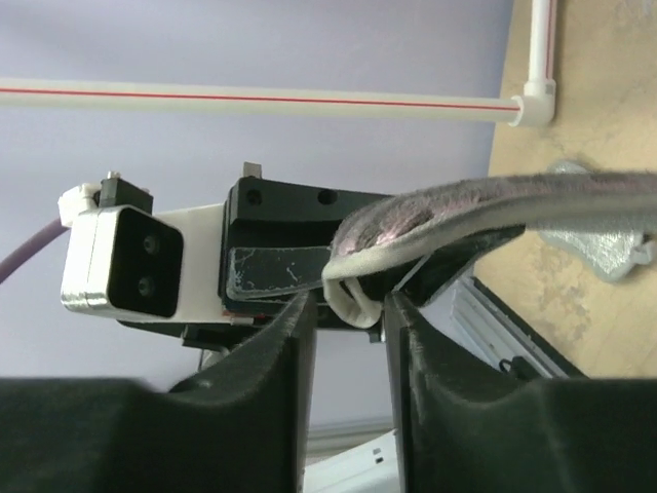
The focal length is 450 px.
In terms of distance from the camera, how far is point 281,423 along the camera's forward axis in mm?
75

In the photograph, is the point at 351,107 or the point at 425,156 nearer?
the point at 351,107

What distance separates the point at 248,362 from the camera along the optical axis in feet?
0.28

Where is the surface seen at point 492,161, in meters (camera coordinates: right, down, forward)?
(0.236, -0.122, 0.629)

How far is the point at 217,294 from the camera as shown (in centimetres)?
21.4

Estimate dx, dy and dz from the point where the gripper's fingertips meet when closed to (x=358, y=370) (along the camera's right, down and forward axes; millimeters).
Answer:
(46, 186, 618)

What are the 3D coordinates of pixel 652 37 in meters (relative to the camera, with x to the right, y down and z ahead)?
(0.274, -0.177, 0.359)

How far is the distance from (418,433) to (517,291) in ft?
1.82

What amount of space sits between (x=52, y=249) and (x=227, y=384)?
643 millimetres

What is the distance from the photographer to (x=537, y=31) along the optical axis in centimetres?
47.3

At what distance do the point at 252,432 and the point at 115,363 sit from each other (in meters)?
0.72

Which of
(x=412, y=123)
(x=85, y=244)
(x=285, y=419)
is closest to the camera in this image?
(x=285, y=419)

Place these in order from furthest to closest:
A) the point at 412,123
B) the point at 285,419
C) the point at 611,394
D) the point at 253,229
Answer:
the point at 412,123, the point at 253,229, the point at 285,419, the point at 611,394

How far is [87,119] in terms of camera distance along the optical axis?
0.56 metres

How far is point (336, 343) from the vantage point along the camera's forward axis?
739 mm

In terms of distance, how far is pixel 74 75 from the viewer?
1.757ft

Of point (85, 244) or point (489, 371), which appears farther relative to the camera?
point (85, 244)

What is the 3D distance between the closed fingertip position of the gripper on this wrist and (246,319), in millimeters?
76

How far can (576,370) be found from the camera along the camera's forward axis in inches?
18.32

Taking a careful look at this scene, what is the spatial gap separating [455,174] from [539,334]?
260mm

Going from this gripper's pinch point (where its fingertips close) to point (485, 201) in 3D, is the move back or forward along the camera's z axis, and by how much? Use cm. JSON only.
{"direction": "back", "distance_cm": 2.8}

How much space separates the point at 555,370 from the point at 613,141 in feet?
0.84

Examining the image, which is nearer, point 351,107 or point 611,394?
point 611,394

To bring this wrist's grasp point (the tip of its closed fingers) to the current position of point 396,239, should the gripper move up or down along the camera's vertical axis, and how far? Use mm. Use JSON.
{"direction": "up", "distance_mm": 30}

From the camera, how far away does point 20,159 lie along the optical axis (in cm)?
56.3

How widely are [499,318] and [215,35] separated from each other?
1.711 feet

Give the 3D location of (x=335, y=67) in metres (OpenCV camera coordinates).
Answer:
(0.009, -0.231, 0.578)
